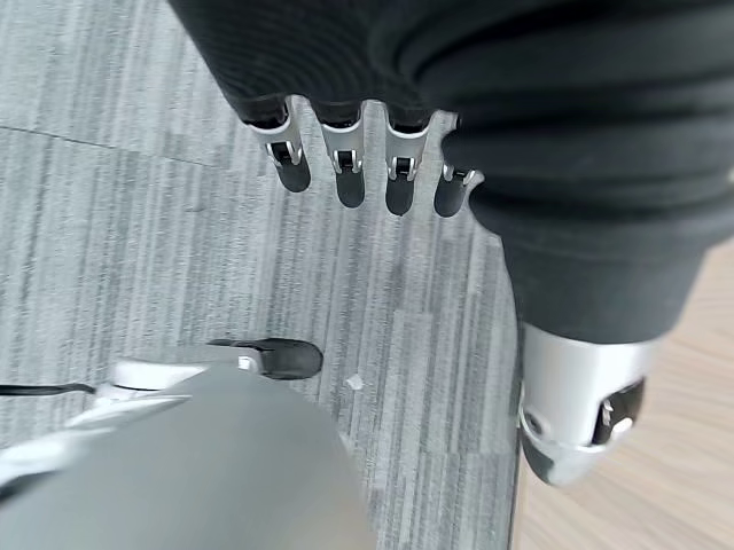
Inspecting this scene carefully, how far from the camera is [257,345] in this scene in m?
0.572

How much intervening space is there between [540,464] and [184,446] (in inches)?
5.37

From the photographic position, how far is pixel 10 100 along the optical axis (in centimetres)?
51.9

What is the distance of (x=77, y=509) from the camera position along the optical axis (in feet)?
0.358

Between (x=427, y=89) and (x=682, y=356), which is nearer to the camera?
(x=427, y=89)

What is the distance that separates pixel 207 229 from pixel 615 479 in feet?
2.267

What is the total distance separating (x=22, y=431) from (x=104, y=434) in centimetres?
55.8

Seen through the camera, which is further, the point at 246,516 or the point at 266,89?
the point at 246,516

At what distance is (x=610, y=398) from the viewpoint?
0.064 metres

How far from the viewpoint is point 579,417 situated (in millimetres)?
69

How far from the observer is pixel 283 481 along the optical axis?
0.476ft

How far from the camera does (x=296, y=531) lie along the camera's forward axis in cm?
12.7

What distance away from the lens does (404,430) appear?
63.9cm

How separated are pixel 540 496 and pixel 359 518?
1.922 feet

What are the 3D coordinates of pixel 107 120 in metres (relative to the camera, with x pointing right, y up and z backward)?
(-0.407, 0.266, -0.548)

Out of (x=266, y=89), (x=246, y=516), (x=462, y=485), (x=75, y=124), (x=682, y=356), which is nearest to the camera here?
(x=266, y=89)

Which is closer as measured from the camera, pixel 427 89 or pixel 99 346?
pixel 427 89

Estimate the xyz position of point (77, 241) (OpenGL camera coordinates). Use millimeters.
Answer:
(-443, 81, -537)

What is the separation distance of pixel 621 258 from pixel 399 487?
26.69 inches

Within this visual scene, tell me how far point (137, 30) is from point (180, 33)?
0.206 feet

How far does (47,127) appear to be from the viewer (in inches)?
20.87

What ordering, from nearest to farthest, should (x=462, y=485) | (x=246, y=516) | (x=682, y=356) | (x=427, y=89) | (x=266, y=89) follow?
1. (x=427, y=89)
2. (x=266, y=89)
3. (x=246, y=516)
4. (x=682, y=356)
5. (x=462, y=485)

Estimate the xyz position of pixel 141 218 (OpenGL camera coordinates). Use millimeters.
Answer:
(-359, 119, -556)
